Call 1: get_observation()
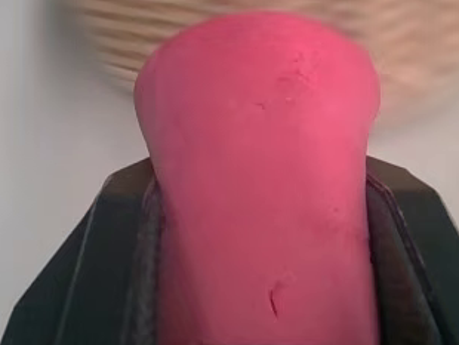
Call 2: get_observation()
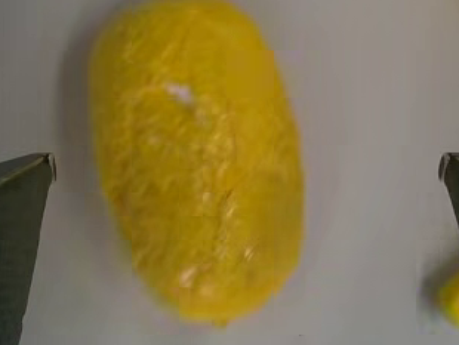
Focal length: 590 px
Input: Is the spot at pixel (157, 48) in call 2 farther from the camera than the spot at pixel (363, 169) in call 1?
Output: Yep
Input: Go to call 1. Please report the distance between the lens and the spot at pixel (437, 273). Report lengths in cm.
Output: 6 centimeters
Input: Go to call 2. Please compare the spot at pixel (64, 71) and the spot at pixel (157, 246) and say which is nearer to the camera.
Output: The spot at pixel (157, 246)
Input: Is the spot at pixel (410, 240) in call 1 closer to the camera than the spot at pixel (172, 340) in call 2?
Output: Yep
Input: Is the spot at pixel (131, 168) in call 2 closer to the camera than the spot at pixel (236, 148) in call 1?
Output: Nope
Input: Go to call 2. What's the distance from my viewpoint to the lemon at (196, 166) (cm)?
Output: 12 centimeters
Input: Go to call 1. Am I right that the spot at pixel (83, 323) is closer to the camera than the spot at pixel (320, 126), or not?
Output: Yep
